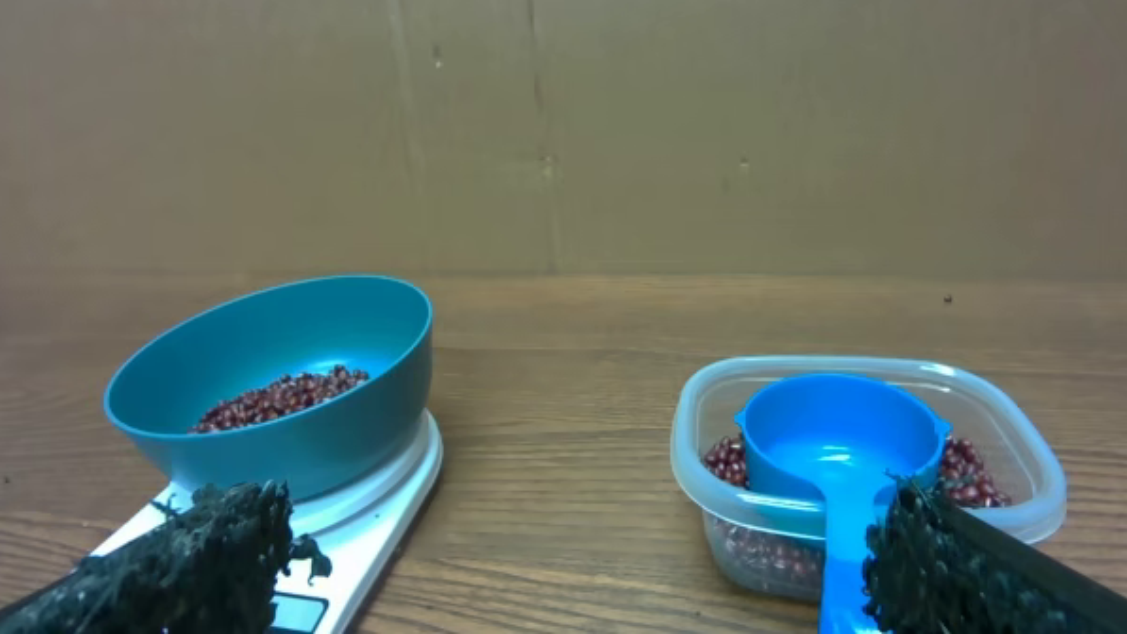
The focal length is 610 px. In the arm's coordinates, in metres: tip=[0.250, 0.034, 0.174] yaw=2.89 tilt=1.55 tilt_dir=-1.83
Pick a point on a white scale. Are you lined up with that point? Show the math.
White scale: at (359, 519)
Going straight down, the gripper lands: below the picture
Gap right in the picture ~ -0.133 m
Gap up in the picture ~ 0.165 m
Picture right, in the arm's axes = (cos(yaw), sin(yaw)) = (cos(2.89), sin(2.89)) = (-0.969, 0.249)
Picture up, in the arm's axes = (-sin(yaw), cos(yaw)) = (-0.249, -0.969)
Move = gap right * picture right + gap up * picture up = -0.133 * (-0.969, 0.249) + 0.165 * (-0.249, -0.969) = (0.088, -0.193) m
New position = tip + move = (0.250, 0.034) + (0.088, -0.193) = (0.338, -0.159) m
Distance to move = sqrt(0.088**2 + (-0.193)**2) = 0.212 m
Lined up (within 0.02 m)? 0.212 >= 0.02, so no
